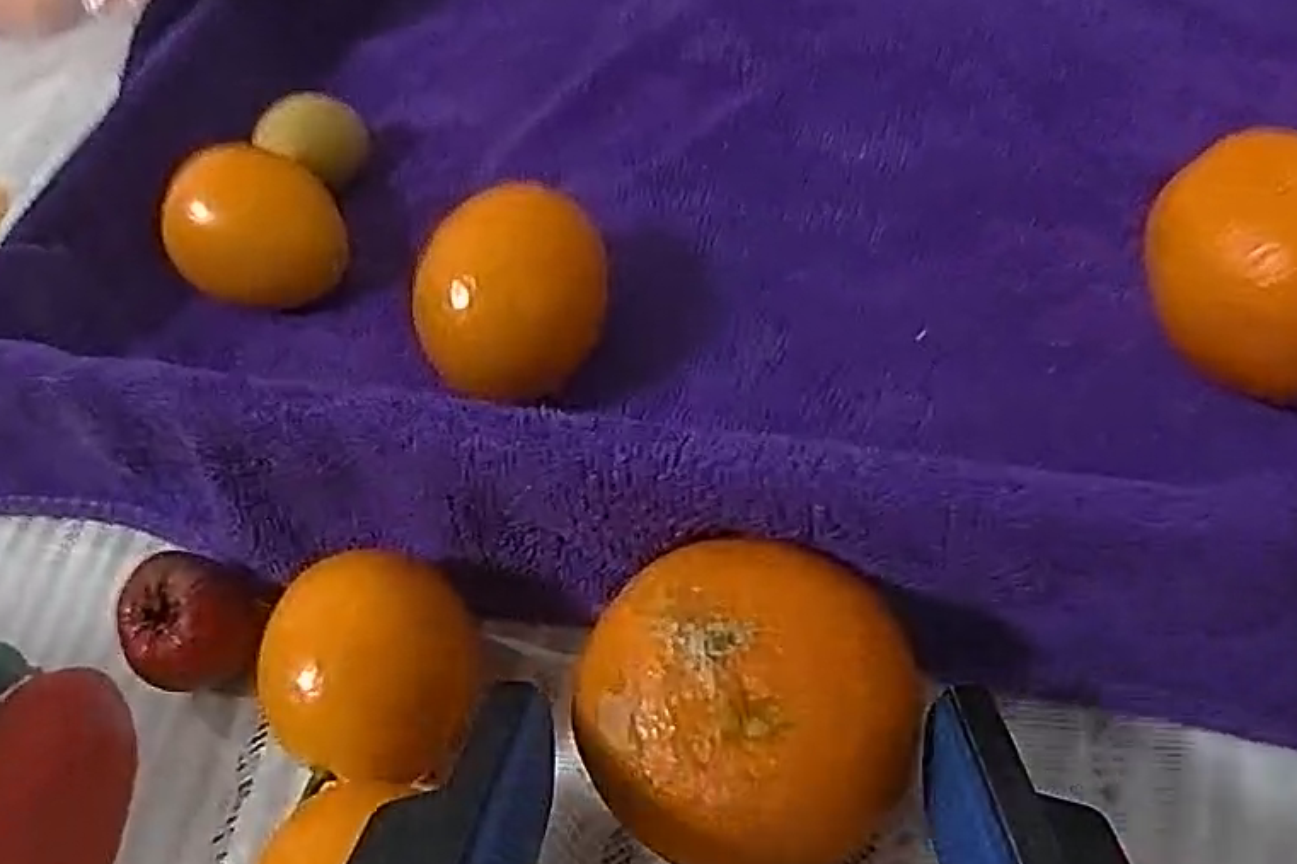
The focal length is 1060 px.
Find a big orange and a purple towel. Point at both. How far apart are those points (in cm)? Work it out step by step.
Big orange: pixel (745, 708), depth ≈ 10.7 cm
Purple towel: pixel (887, 104), depth ≈ 20.4 cm
Gap across the image ≈ 10.0 cm
Depth gap = 20.4 - 10.7 = 9.7 cm
Distance = sqrt(gap across the image^2 + depth gap^2) = sqrt(10.0^2 + 9.7^2) = 13.9 cm
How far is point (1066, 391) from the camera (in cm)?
15.8
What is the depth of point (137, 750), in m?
0.149
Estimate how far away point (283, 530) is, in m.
0.148
